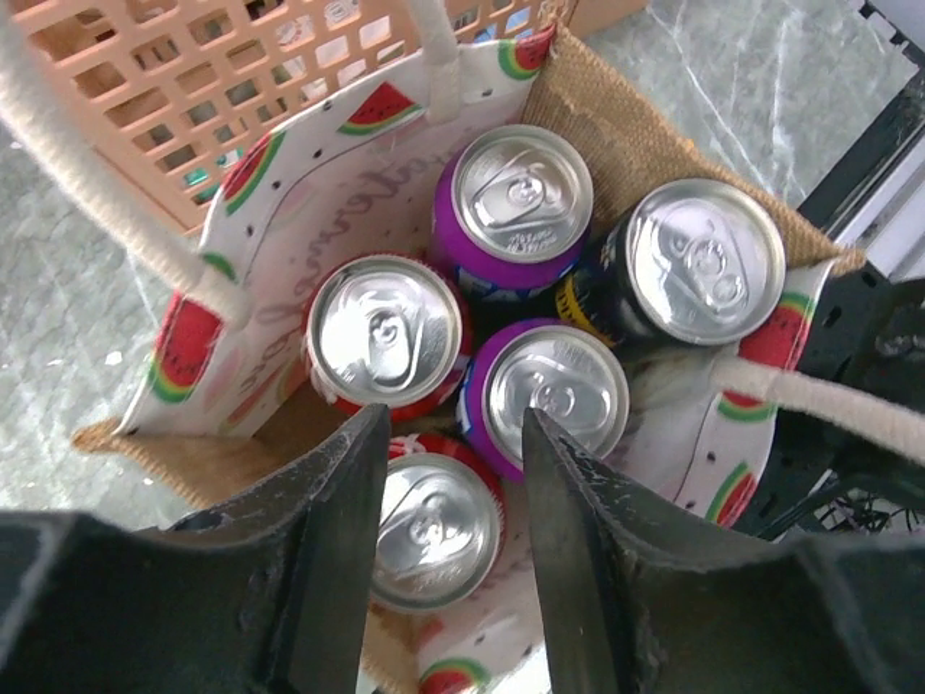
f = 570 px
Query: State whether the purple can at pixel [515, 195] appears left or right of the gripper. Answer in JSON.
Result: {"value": "right"}
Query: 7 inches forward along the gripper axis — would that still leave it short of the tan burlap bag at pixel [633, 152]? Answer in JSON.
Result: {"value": false}
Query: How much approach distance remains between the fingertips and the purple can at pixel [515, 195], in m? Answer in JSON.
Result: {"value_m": 0.098}
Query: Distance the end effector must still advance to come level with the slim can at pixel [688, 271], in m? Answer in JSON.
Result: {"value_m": 0.056}
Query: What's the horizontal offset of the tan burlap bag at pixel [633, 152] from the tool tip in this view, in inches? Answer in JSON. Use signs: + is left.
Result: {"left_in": -2.3}
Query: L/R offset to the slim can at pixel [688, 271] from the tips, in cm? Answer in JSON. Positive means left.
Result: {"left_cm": -7.1}
